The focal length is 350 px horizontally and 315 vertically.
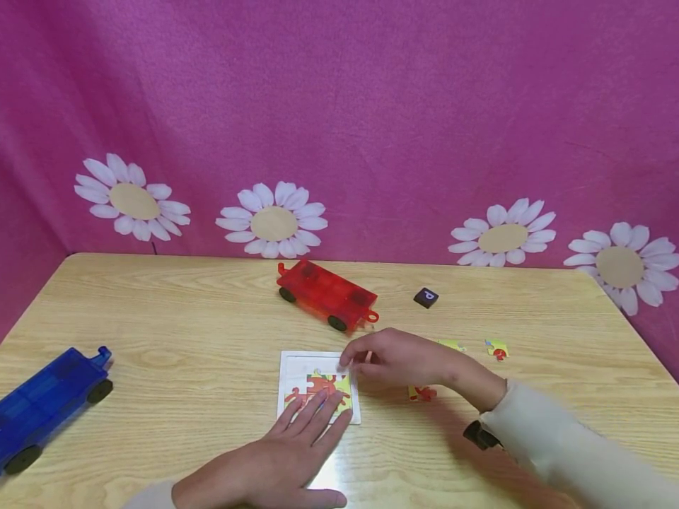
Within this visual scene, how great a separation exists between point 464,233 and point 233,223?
39.9cm

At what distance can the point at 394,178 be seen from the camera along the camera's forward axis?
0.545 metres

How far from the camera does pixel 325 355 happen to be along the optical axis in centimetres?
52.3

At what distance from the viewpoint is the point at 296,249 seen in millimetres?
648

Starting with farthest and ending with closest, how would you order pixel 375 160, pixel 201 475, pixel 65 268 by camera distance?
pixel 65 268 → pixel 375 160 → pixel 201 475

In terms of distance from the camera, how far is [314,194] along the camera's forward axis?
558mm

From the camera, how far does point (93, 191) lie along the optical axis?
52.4 centimetres

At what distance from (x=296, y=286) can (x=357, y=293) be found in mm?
100

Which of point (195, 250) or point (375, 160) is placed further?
point (195, 250)

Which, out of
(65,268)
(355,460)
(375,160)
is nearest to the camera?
(355,460)

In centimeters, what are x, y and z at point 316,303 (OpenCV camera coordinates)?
(-3.8, 8.6, 56.0)

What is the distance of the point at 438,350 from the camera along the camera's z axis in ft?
1.357

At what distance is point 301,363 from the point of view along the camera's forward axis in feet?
1.674

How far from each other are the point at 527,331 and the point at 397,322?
20.7cm

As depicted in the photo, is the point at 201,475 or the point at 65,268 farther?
the point at 65,268

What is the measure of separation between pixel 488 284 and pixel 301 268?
13.48 inches

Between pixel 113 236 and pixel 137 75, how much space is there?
1.133 feet

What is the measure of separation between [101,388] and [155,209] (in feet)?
0.990

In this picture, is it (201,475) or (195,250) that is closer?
(201,475)

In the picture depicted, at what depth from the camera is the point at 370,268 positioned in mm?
672

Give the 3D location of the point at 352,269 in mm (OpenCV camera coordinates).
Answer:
(22, 32, 662)

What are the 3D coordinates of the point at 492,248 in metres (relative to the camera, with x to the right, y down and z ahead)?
(0.275, -0.012, 0.672)

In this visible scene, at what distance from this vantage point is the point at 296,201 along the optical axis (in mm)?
566
